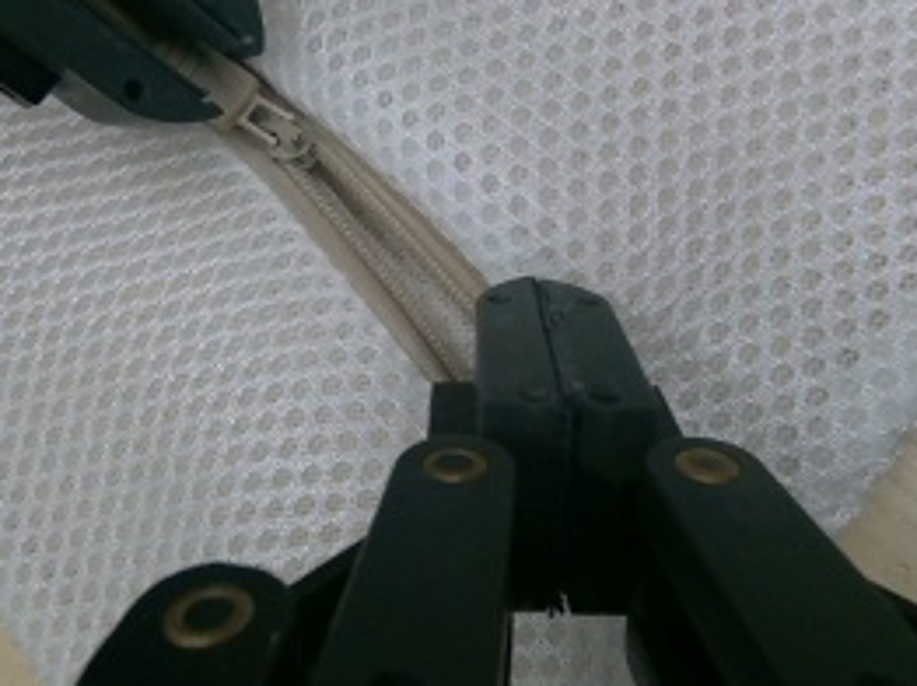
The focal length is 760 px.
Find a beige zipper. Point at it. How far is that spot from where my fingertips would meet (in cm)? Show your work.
Where the fingertips would meet: pixel (531, 344), depth: about 11.2 cm
Beige zipper: pixel (397, 257), depth: about 12.0 cm
Ahead = object depth - fingertip depth = 12.0 - 11.2 = 0.8 cm
Right of the fingertips: about -2.0 cm
Down from the fingertips: about -1.3 cm
Total distance = sqrt(ahead^2 + right^2 + down^2) = sqrt(0.8^2 + (-2.0)^2 + (-1.3)^2) = 2.5 cm
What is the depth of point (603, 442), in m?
0.070
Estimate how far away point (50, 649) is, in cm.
12.1
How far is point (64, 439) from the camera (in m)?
0.126
